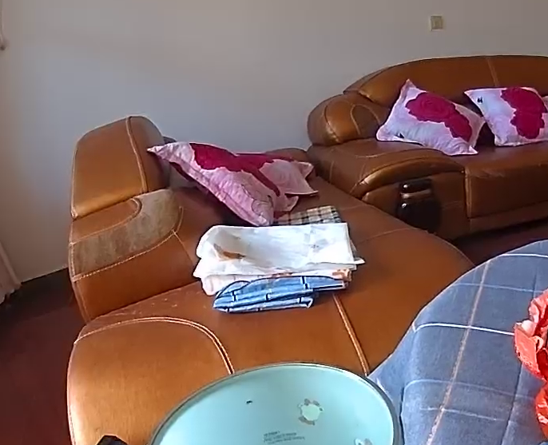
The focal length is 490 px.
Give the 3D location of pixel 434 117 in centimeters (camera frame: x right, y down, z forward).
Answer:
(77.8, -54.4, 233.8)

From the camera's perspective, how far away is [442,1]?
2.830 metres

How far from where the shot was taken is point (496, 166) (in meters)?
2.070

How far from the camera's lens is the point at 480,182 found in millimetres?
2039

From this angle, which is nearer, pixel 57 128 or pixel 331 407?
pixel 331 407

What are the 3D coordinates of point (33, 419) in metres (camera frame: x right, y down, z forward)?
(-0.898, 0.672, 1.543)

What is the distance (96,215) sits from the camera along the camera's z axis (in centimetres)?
140.7

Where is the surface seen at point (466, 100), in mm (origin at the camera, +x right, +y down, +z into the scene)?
(1067, -727, 2605)

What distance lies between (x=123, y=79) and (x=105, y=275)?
1.639 meters

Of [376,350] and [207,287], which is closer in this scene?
[376,350]

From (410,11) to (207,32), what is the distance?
4.056ft

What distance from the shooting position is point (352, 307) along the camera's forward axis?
1032mm

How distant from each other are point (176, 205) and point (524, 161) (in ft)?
5.278

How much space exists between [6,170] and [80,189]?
52.21 inches

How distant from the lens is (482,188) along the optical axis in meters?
2.046

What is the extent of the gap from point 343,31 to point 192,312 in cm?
220.3

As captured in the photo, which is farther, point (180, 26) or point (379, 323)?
point (180, 26)

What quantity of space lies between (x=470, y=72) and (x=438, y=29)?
40.7 cm

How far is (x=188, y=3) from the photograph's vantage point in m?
2.541

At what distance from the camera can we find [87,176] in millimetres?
1543

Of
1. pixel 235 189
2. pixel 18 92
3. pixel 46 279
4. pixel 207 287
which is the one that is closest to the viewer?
pixel 207 287

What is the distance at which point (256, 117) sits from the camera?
2.776 meters

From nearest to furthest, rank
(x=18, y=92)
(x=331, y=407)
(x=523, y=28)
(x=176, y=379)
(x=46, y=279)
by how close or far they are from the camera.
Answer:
(x=331, y=407)
(x=176, y=379)
(x=18, y=92)
(x=46, y=279)
(x=523, y=28)
